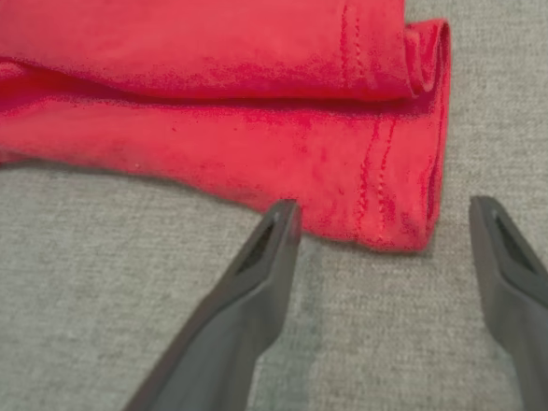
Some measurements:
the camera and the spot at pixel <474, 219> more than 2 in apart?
yes
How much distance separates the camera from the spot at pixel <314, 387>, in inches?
3.9 in
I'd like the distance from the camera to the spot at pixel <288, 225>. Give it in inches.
4.0 in
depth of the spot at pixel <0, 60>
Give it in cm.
17.9 cm
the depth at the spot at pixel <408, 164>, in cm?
11.2 cm
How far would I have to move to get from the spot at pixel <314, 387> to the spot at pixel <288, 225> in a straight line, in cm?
3.4 cm
